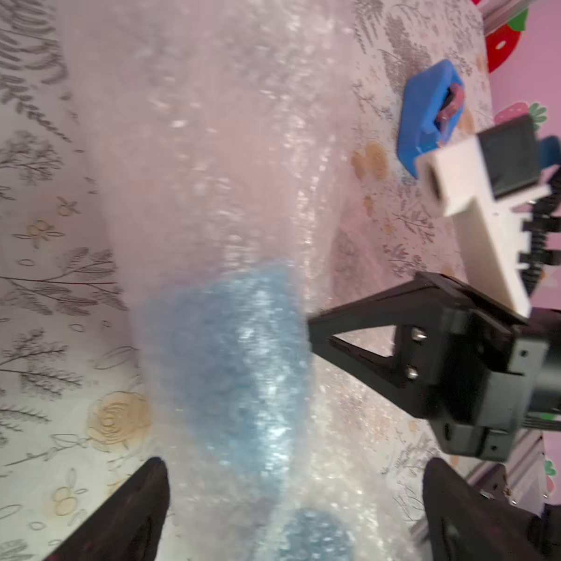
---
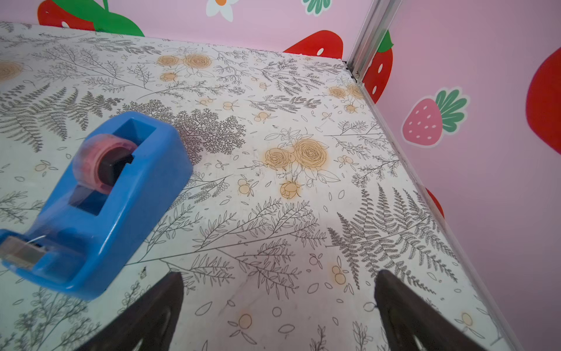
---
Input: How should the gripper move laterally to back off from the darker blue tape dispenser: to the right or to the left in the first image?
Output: Left.
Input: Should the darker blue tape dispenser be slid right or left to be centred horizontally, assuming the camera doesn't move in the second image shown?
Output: Right.
